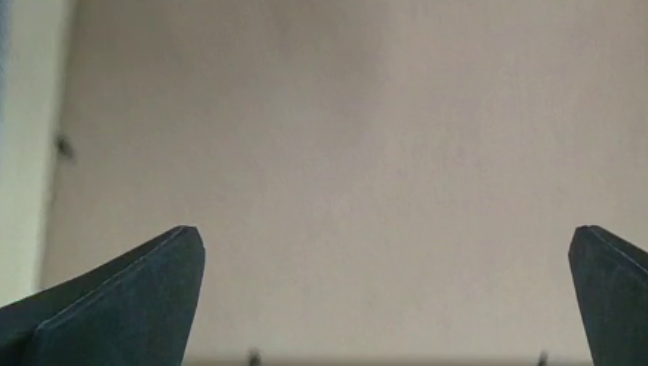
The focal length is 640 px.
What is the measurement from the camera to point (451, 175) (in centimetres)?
26.1

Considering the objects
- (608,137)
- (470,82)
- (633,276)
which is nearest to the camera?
(633,276)

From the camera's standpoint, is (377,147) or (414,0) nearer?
(414,0)

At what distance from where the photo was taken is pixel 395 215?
26.4cm

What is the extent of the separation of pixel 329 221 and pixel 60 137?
10.2 cm

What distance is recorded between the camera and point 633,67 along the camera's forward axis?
258 mm

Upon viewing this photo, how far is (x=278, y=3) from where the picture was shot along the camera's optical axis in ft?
0.71

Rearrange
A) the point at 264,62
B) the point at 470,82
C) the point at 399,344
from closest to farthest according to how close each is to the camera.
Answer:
the point at 264,62 → the point at 470,82 → the point at 399,344

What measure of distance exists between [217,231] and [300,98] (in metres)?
0.06

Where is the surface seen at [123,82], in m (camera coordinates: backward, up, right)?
(-0.217, 0.033, -0.065)

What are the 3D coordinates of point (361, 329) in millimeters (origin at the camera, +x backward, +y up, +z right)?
(-287, -65, 17)

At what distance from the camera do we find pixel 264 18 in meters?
0.22

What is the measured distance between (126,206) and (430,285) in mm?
132

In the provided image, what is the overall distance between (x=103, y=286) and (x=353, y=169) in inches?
5.99

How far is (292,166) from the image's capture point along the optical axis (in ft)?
0.80

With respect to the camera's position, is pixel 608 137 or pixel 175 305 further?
pixel 608 137

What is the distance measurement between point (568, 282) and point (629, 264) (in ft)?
0.68

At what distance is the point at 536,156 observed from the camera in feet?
0.87

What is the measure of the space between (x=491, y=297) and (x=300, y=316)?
0.298ft

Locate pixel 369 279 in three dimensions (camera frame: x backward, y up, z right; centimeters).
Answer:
(-27.5, -4.1, 2.0)

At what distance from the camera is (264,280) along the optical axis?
0.26 meters

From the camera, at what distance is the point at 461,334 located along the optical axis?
302 mm

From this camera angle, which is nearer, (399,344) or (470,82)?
(470,82)
